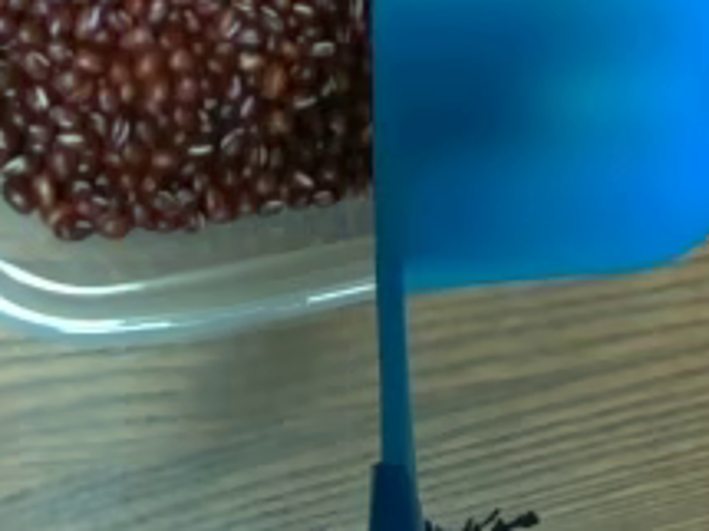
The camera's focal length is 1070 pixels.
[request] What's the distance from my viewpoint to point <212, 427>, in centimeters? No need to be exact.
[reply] Close to 30 cm.
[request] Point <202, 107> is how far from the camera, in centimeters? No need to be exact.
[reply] 24 cm or so.
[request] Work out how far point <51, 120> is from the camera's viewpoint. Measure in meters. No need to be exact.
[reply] It's 0.23 m away.
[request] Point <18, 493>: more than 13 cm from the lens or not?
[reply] Yes
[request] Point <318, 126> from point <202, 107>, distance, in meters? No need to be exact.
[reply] Approximately 0.03 m.
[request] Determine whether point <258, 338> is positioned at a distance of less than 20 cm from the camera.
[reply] No
